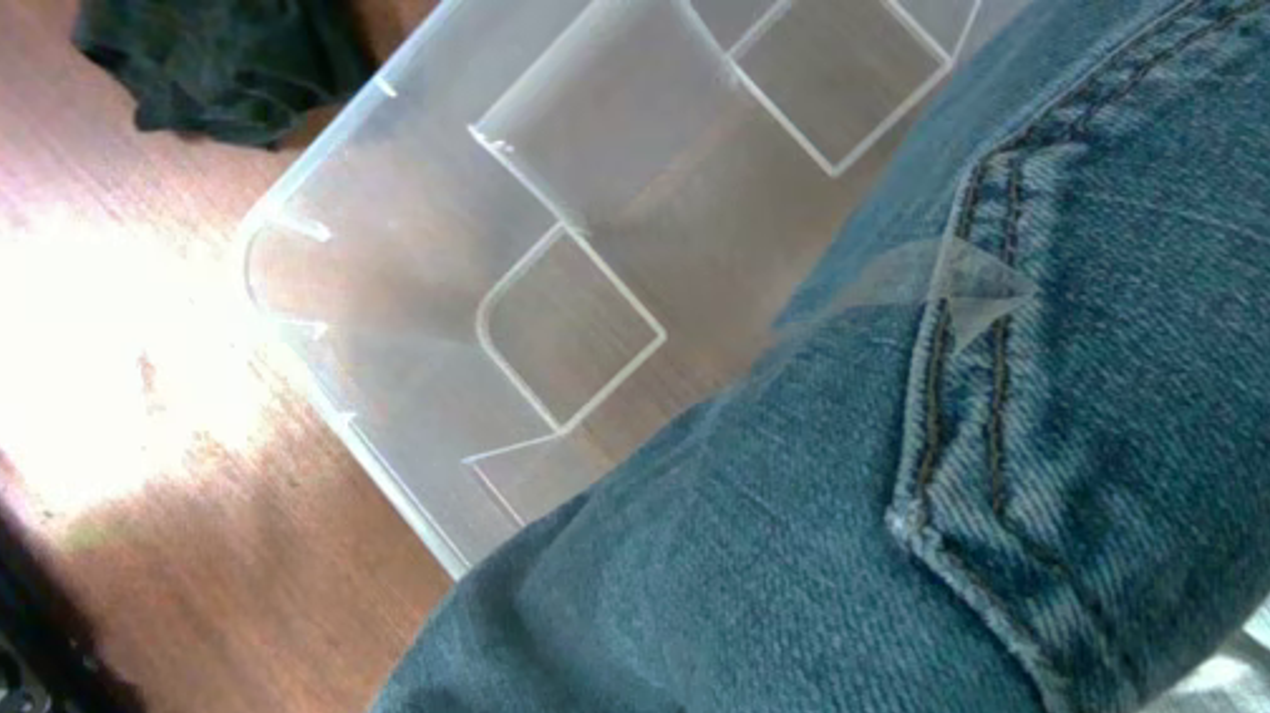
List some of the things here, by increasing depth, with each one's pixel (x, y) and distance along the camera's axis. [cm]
- black cloth: [233, 71], 37.7 cm
- clear plastic bin: [543, 233], 39.1 cm

